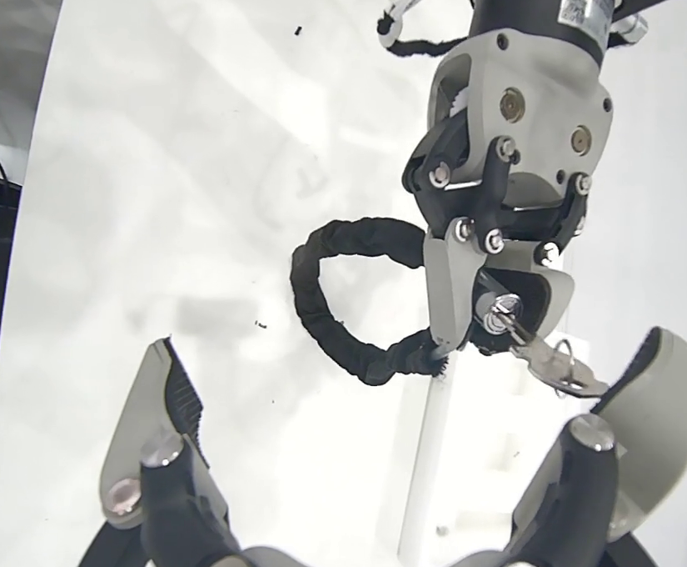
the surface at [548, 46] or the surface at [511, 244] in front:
the surface at [548, 46]
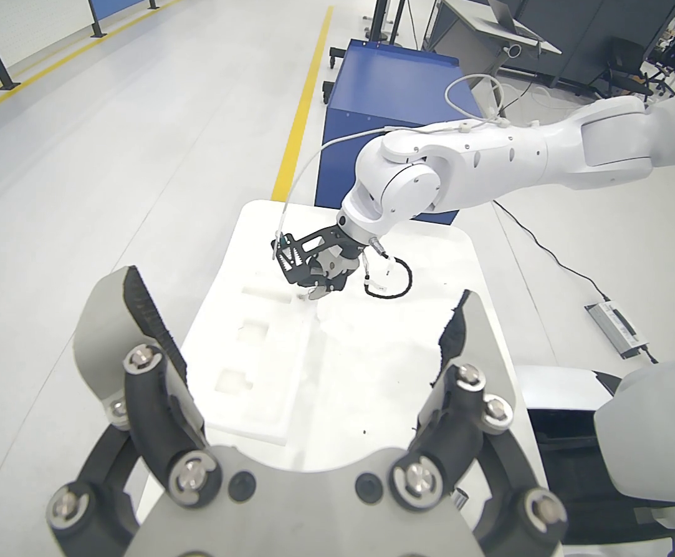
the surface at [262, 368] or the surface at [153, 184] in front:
the surface at [262, 368]
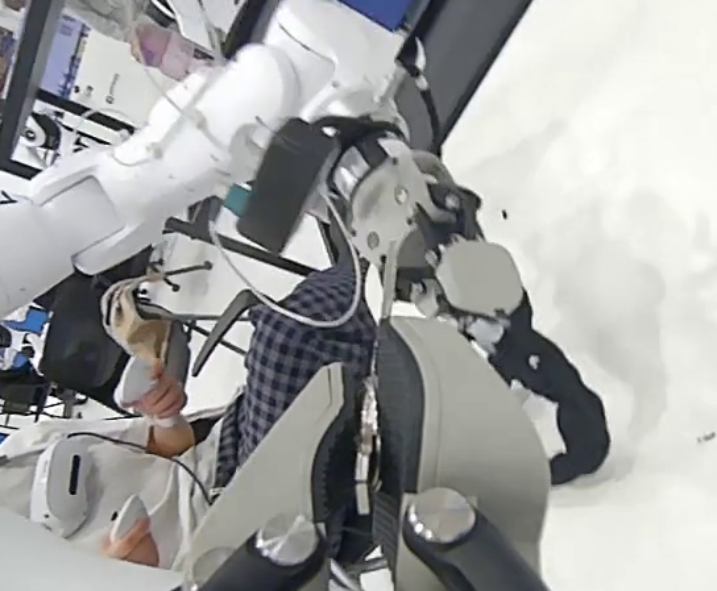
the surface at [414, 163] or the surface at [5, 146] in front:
the surface at [414, 163]
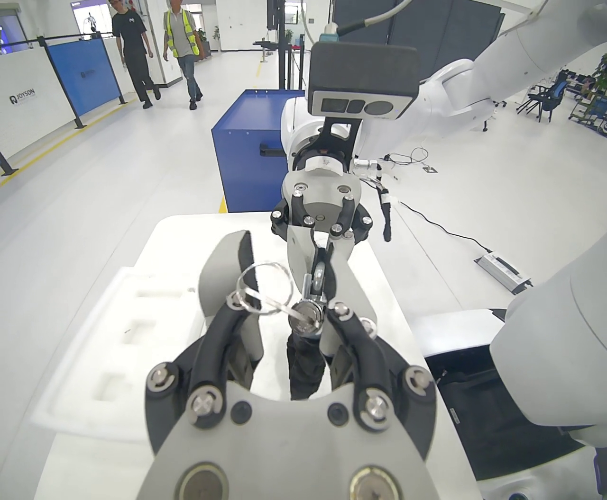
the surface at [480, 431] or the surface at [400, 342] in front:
the surface at [400, 342]
